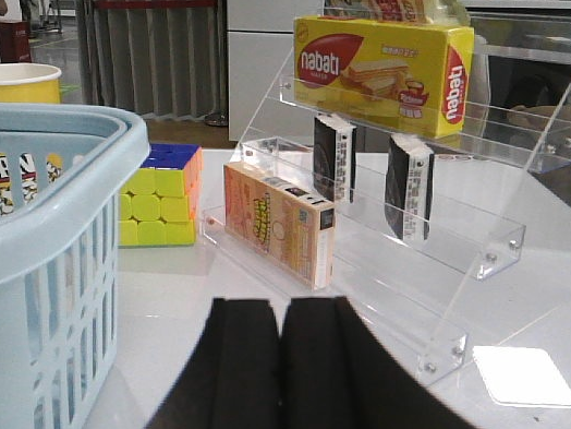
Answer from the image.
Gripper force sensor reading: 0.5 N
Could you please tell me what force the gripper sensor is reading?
The gripper force sensor is reading 0.5 N.
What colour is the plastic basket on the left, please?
The plastic basket is light blue.
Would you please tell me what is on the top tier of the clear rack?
The Nabati wafer box is on the top tier of the clear rack.
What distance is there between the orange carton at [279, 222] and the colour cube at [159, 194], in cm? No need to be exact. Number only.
13
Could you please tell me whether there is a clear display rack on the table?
Yes, there is.
